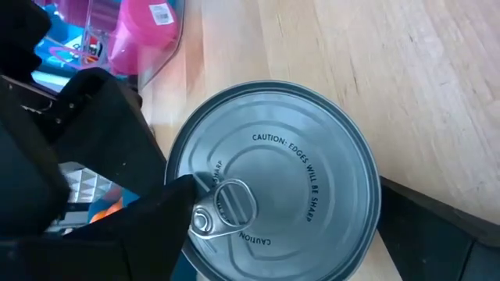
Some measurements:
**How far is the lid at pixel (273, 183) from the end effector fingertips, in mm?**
From the end effector fingertips to the lid at pixel (273, 183) it is 17 mm.

